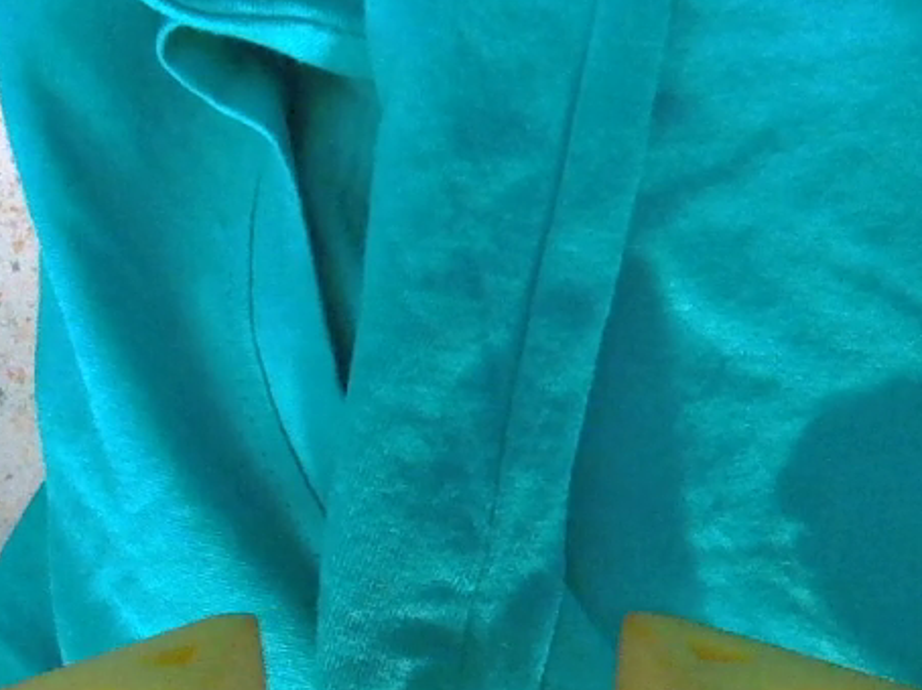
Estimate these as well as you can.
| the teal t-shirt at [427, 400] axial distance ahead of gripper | 29mm |
